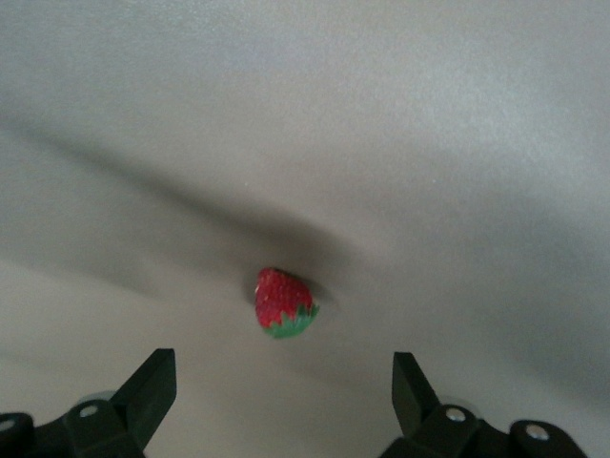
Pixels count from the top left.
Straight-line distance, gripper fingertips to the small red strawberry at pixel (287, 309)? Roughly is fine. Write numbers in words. three centimetres
